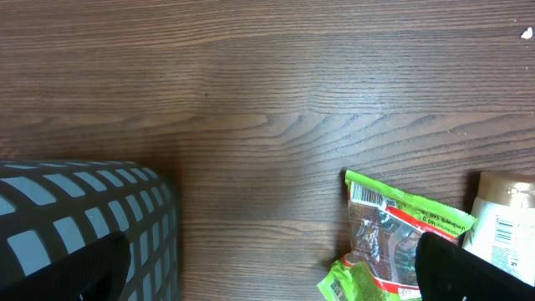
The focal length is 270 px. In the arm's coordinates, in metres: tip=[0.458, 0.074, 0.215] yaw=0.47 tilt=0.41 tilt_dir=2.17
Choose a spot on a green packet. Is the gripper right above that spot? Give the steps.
Green packet: pixel (393, 214)
Going straight down, the gripper lands at: (278, 171)
Gap right in the picture ~ 0.116 m
Gap up in the picture ~ -0.038 m
Picture right, in the arm's axes = (cos(yaw), sin(yaw)) = (cos(0.47), sin(0.47)) = (0.892, 0.453)
Picture up, in the arm's axes = (-sin(yaw), cos(yaw)) = (-0.453, 0.892)
Move = gap right * picture right + gap up * picture up = 0.116 * (0.892, 0.453) + (-0.038) * (-0.453, 0.892) = (0.121, 0.019) m
New position = tip + move = (0.458, 0.074) + (0.121, 0.019) = (0.579, 0.093) m
Length of the move = sqrt(0.121**2 + 0.019**2) = 0.122 m
Lined up (within 0.02 m)? 0.122 >= 0.02, so no
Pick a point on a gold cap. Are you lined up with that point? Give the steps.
Gold cap: pixel (506, 188)
Going straight down, the gripper lands at: (278, 171)
Gap right in the picture ~ 0.222 m
Gap up in the picture ~ -0.009 m
Picture right, in the arm's axes = (cos(yaw), sin(yaw)) = (cos(0.47), sin(0.47)) = (0.892, 0.453)
Picture up, in the arm's axes = (-sin(yaw), cos(yaw)) = (-0.453, 0.892)
Move = gap right * picture right + gap up * picture up = 0.222 * (0.892, 0.453) + (-0.009) * (-0.453, 0.892) = (0.202, 0.093) m
New position = tip + move = (0.458, 0.074) + (0.202, 0.093) = (0.660, 0.167) m
Length of the move = sqrt(0.202**2 + 0.093**2) = 0.222 m
Lined up (within 0.02 m)? 0.222 >= 0.02, so no
